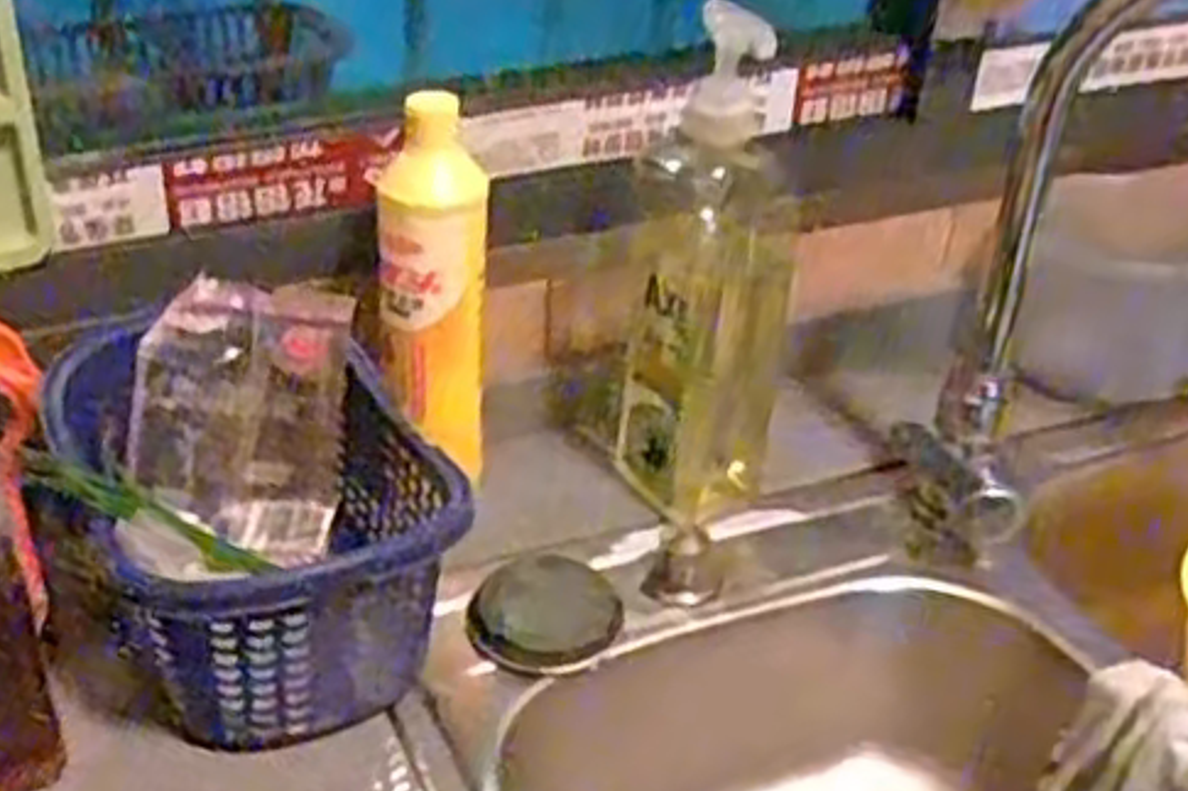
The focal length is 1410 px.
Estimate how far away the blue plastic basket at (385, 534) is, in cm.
74.5
